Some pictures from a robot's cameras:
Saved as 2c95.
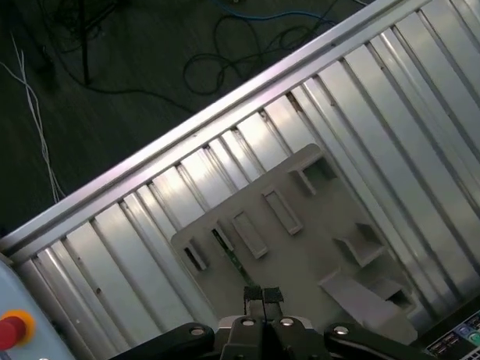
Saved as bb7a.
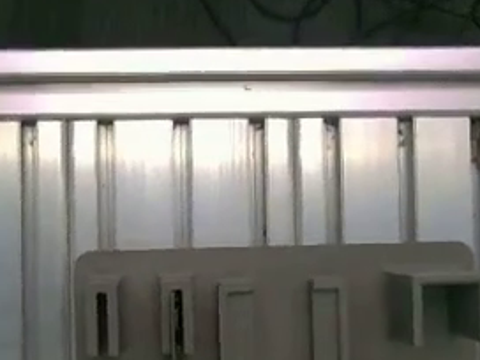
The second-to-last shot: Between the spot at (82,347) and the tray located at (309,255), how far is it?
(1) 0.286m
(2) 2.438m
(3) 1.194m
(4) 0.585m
(1) 0.286m
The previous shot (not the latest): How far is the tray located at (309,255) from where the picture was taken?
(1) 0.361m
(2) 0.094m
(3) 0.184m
(1) 0.361m
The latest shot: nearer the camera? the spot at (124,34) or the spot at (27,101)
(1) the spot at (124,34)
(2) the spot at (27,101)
(2) the spot at (27,101)
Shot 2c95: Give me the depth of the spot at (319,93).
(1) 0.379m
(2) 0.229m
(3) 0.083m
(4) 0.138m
(1) 0.379m
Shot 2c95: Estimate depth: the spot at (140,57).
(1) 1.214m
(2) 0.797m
(1) 1.214m
